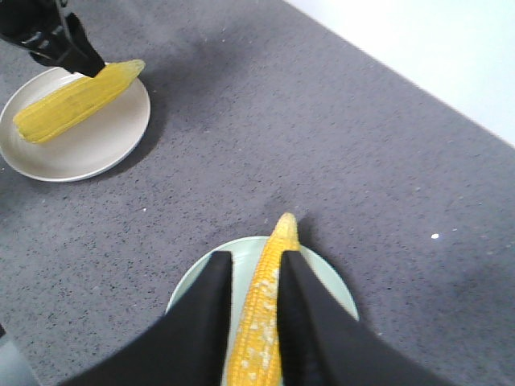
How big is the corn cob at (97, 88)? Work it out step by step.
Physical size ≈ 18.0 cm
Edge pixels: (20, 133), (143, 63)
Size in pixels = √((143 - 20)² + (133 - 63)²) = 142 px
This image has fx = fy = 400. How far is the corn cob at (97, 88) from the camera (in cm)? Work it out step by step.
Depth = focal length × physical size / size in pixels = 400 × 18.0 / 142 = 50.7 cm
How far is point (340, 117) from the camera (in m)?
0.548
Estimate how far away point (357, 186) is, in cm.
49.5
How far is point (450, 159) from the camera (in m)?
0.511
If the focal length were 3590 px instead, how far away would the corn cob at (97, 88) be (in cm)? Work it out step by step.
Depth = focal length × physical size / size in pixels = 3590 × 18.0 / 142 = 455.1 cm
